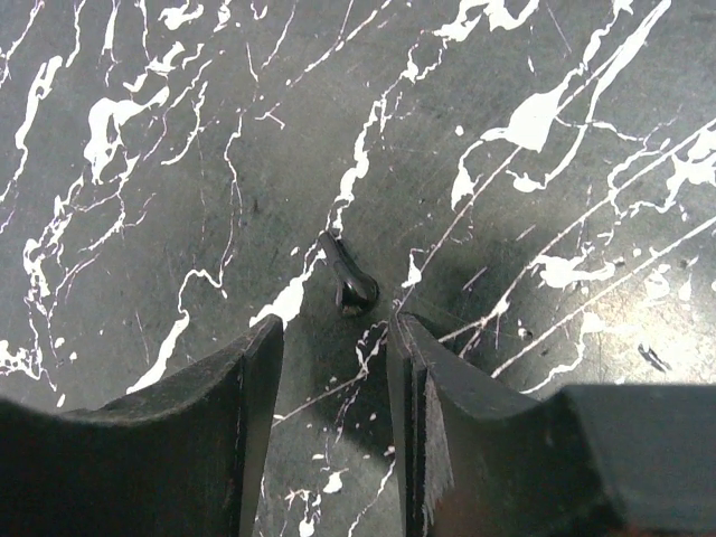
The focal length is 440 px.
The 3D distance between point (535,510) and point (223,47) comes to 8 inches.
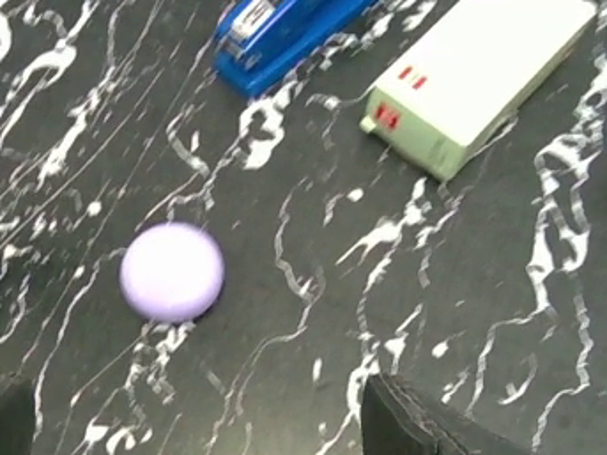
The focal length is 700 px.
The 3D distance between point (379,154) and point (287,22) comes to 3 inches.
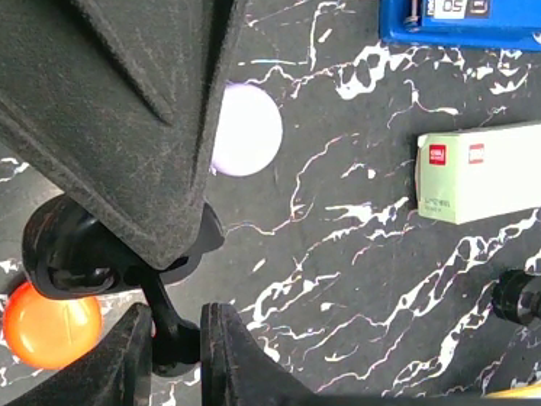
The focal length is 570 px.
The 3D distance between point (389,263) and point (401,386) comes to 4 inches.
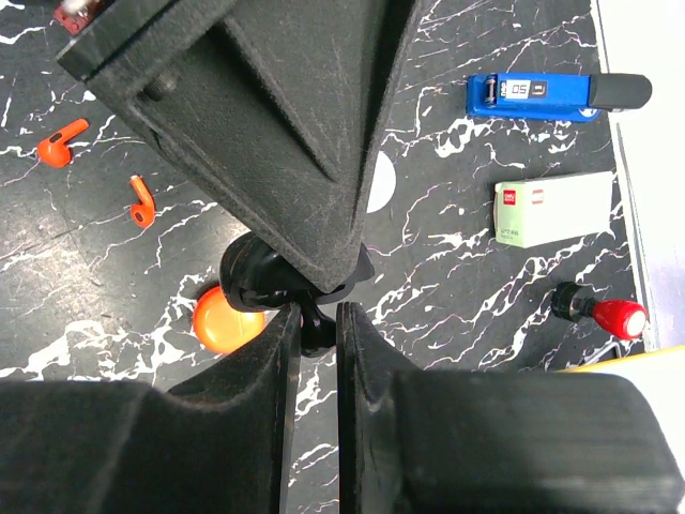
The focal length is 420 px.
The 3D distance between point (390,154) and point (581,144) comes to 8 inches.
